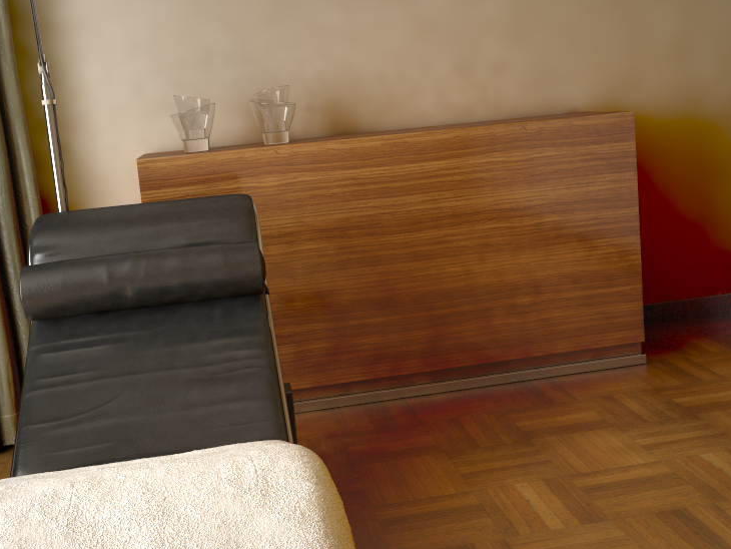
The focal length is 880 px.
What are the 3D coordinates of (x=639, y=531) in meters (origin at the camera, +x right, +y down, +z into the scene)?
(0.62, 0.58, 2.05)

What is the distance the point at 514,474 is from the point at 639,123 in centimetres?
172

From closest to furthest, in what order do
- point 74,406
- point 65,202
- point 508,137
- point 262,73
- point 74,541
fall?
point 74,541 → point 74,406 → point 65,202 → point 508,137 → point 262,73

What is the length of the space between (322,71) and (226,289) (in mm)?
1383

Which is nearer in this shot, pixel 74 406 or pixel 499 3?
pixel 74 406

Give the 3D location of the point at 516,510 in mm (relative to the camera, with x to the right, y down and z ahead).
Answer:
(366, 572, 2196)

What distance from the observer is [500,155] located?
296 cm

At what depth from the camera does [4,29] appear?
9.19 ft

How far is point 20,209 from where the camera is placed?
2901 mm

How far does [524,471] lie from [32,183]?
5.91 ft

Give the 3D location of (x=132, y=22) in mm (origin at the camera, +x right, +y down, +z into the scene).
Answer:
(-828, -895, 3084)

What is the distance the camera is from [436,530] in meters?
2.13

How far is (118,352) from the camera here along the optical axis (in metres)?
2.05

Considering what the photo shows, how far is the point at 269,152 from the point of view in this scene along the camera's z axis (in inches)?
111

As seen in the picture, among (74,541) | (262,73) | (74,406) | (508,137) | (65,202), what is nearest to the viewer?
(74,541)

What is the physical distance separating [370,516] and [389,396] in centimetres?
84

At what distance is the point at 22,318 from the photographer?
2.88m

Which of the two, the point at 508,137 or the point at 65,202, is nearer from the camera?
the point at 65,202

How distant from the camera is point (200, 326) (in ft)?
6.94

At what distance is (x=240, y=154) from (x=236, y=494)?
1741 mm

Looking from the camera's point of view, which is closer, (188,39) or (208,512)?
(208,512)

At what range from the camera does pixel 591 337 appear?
3.13 metres

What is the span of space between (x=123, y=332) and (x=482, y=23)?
192 cm
